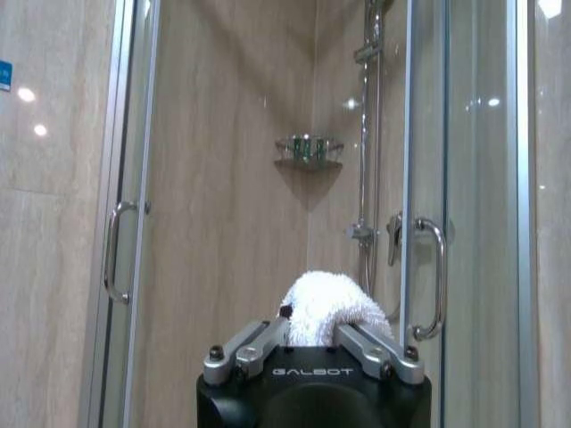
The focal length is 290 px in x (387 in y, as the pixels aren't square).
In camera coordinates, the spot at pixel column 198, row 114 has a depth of 111.2 centimetres.
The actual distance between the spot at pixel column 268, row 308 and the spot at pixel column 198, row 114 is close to 66.2 centimetres.
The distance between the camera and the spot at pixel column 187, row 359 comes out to 106.7 centimetres.
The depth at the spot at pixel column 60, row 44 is 87.4 centimetres.
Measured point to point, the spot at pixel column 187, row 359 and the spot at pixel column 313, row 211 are 71.1 centimetres apart.
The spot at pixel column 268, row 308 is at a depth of 126.0 centimetres.
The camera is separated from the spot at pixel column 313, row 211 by 137.3 centimetres.
